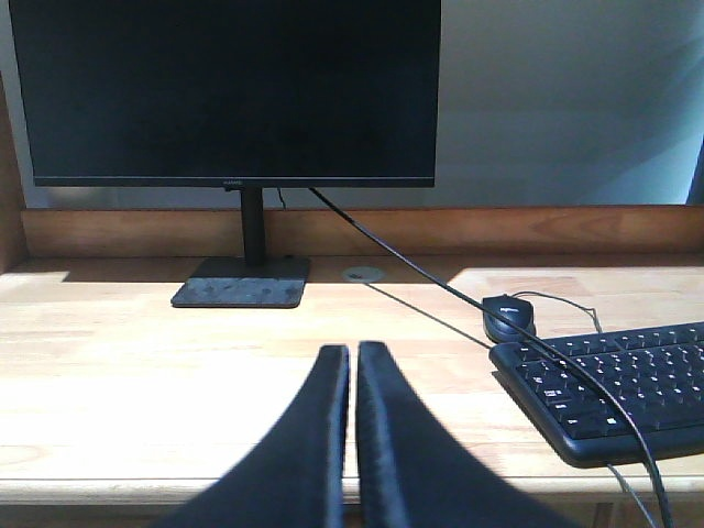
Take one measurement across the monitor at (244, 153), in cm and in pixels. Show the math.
True size ≈ 53.0 cm
Edges: (30, 153), (435, 153)
Size in the image = 435 − 30 = 405 px
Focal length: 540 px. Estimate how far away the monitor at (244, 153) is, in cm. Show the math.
Depth = focal length × true size ÷ size in the image = 540 × 53.0 ÷ 405 = 70.7 cm
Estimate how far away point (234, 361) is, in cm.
60.5
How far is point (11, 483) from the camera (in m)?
0.431
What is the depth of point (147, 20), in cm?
67.0
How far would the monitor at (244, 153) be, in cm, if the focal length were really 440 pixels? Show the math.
Depth = focal length × true size ÷ size in the image = 440 × 53.0 ÷ 405 = 57.6 cm
